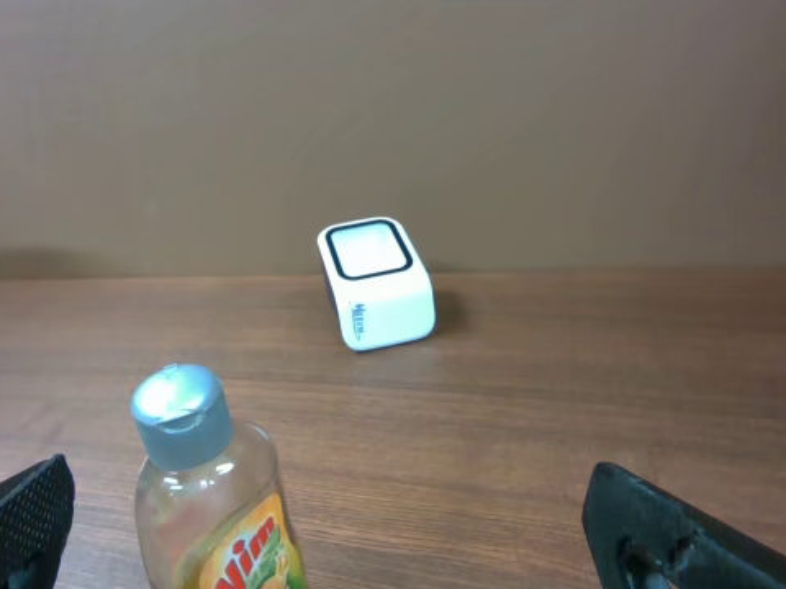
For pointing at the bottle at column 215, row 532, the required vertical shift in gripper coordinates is down.
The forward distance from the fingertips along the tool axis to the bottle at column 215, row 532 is 0.062 m.
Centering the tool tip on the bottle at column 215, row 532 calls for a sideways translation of 0.040 m left.
